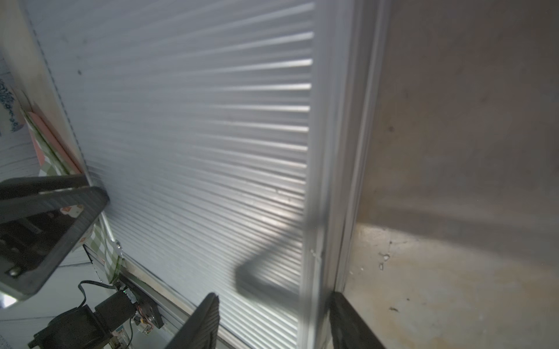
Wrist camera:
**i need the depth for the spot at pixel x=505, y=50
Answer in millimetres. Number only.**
68

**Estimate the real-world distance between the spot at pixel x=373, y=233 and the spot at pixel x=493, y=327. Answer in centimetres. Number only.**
6.7

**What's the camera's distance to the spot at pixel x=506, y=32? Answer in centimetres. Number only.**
6.7

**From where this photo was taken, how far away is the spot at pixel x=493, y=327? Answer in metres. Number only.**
0.098

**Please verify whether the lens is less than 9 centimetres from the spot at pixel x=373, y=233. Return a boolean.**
false

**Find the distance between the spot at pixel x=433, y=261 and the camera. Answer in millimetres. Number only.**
103

